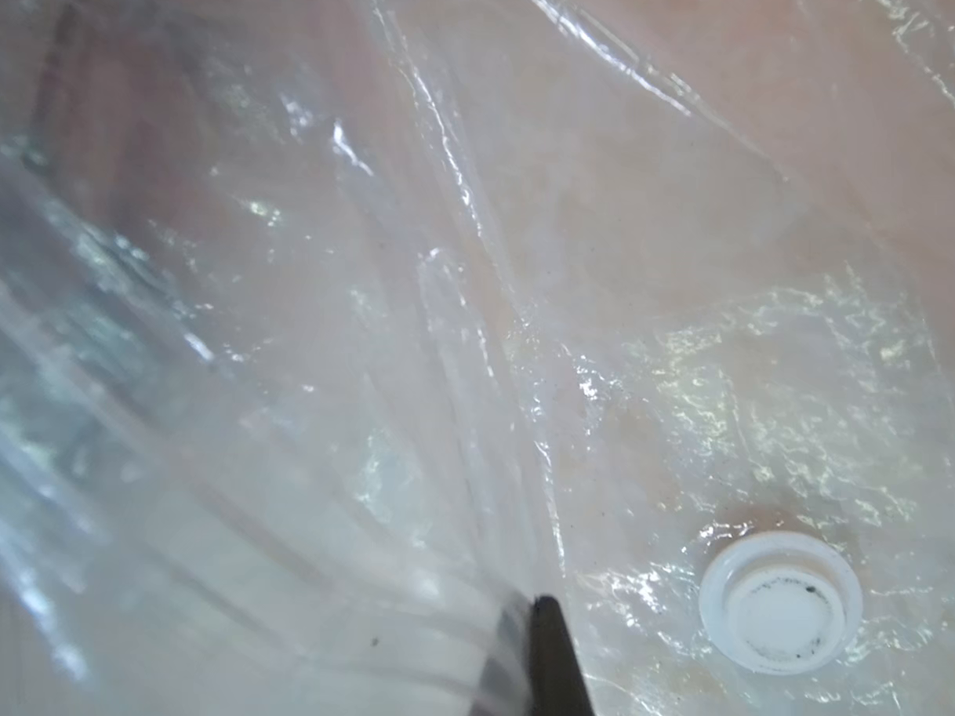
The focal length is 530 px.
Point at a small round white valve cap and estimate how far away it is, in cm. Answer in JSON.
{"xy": [779, 590], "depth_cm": 19.5}
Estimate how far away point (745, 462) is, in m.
0.199
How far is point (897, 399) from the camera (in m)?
0.190
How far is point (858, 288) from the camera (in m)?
0.193
